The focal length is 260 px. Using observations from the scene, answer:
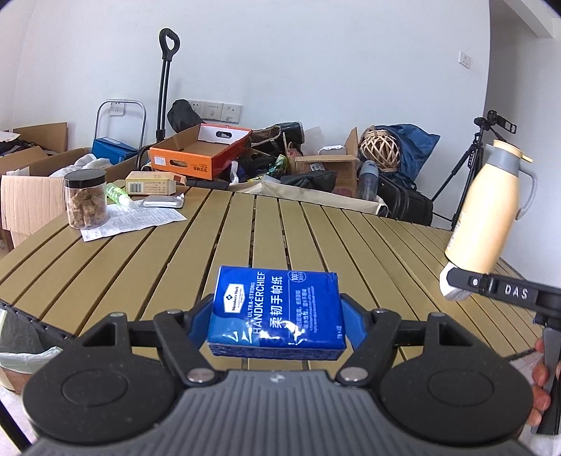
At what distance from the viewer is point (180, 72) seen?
99.5 centimetres

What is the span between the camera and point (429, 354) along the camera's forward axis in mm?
61

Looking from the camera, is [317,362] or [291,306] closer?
[291,306]

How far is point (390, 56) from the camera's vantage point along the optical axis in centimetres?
100.2

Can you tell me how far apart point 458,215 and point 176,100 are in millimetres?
1481

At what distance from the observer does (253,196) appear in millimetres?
687

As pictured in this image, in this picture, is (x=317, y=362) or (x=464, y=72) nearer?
(x=317, y=362)

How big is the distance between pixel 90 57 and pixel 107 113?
0.373 meters

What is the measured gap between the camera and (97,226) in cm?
39.2

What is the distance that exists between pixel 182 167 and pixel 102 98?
0.841 metres

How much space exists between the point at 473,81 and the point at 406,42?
519 mm

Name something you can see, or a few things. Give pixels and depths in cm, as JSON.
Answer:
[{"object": "flask", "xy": [487, 210], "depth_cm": 43.3}]

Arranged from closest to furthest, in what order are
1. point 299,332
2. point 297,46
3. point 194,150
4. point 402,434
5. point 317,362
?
1. point 402,434
2. point 299,332
3. point 317,362
4. point 194,150
5. point 297,46

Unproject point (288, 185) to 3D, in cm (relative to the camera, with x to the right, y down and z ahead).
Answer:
(2.6, -14.2, 75.0)

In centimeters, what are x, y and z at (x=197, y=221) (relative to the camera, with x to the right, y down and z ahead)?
(-15.9, -2.5, 49.3)

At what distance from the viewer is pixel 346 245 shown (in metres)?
0.511

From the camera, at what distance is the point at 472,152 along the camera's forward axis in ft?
3.207

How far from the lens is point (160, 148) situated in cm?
70.7
